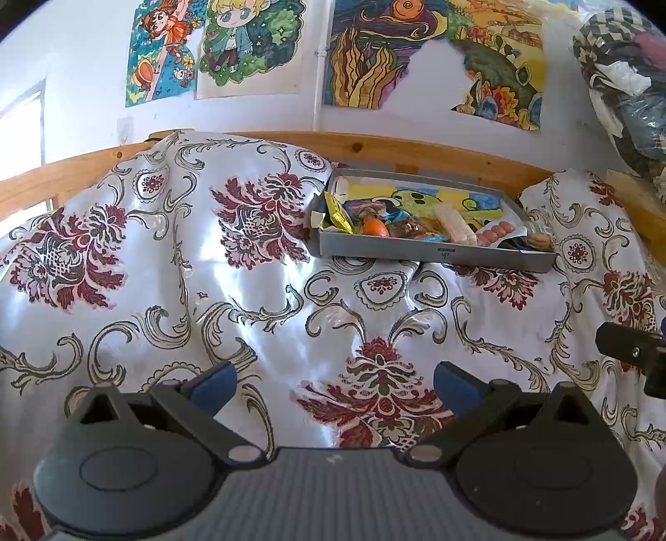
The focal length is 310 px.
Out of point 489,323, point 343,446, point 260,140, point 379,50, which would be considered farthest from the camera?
point 379,50

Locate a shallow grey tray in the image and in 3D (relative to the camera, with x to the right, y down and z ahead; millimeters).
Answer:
[437,253], at (134, -47, 389)

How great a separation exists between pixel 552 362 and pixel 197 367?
38.0cm

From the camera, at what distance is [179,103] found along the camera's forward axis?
596 mm

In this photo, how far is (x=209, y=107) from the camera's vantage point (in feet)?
1.976

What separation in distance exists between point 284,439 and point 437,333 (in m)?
0.205

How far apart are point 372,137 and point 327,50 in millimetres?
241

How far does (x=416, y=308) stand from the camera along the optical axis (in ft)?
1.090

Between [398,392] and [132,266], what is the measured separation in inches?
12.30

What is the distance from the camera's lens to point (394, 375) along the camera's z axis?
0.289 metres

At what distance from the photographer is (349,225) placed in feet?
1.319

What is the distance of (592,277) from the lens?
0.349 metres

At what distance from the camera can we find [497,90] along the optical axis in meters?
0.535

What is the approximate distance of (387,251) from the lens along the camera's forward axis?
0.397m

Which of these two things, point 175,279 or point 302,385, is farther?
point 175,279

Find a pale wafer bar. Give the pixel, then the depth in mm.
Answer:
(456, 224), 415 mm

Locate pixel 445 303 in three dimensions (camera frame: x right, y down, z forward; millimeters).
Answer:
(128, 17, 344)

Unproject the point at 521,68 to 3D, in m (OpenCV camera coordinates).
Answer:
(0.441, -0.525, 0.492)

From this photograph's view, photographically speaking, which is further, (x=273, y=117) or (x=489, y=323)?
(x=273, y=117)
